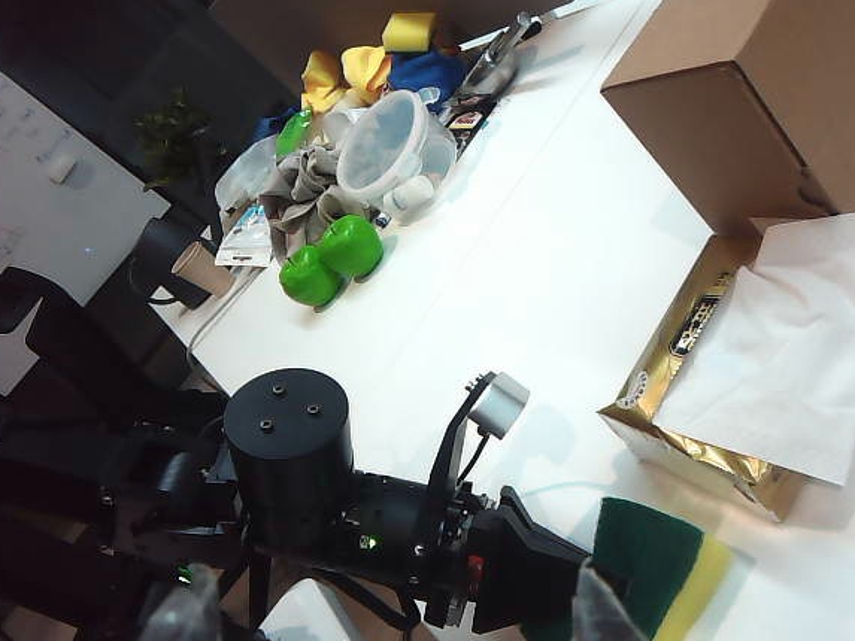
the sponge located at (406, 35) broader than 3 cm Yes
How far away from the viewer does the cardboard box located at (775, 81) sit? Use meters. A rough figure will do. 0.30 m
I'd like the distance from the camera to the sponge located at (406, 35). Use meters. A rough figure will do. 1.06 m
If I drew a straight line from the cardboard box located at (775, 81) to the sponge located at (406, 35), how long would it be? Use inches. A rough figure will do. 34 in
